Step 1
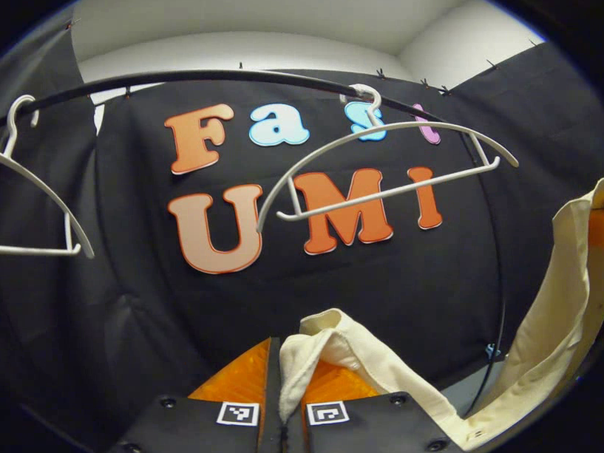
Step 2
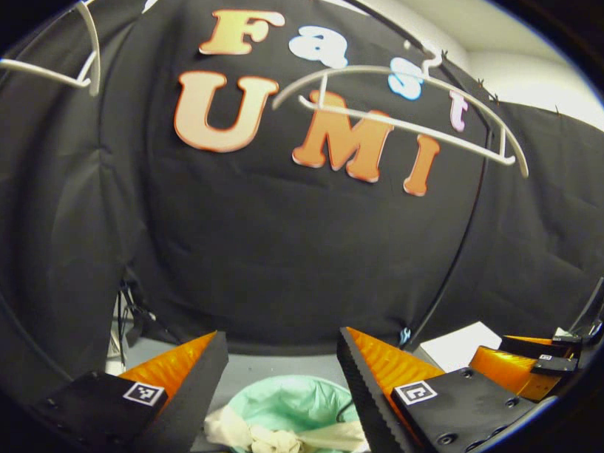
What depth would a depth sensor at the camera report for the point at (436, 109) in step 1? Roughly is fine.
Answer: about 113 centimeters
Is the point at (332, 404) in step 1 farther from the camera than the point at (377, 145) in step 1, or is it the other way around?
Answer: the point at (377, 145) in step 1
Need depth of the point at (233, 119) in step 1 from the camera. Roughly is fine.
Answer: about 89 centimeters
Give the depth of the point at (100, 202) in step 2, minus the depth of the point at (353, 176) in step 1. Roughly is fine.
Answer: -31 centimeters
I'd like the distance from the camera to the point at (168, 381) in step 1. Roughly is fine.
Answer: about 66 centimeters
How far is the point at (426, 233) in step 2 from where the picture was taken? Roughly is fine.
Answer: about 117 centimeters
